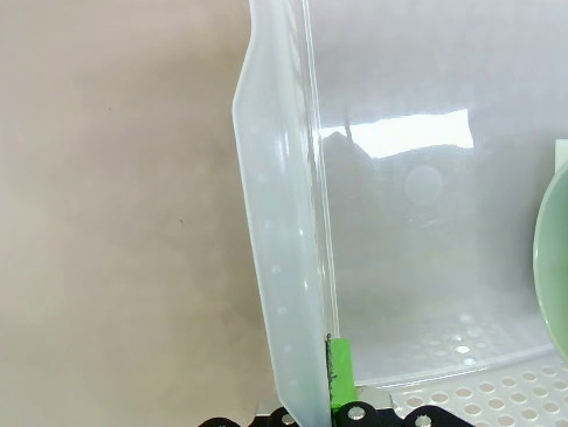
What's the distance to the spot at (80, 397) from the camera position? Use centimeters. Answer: ~19.4 centimeters
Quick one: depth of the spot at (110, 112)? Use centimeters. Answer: ~15.6 centimeters
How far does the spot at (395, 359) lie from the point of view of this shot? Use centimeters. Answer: ~18.1 centimeters
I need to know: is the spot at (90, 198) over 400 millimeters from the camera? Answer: no
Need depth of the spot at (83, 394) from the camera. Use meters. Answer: ~0.193 meters
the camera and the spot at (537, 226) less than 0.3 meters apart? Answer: yes
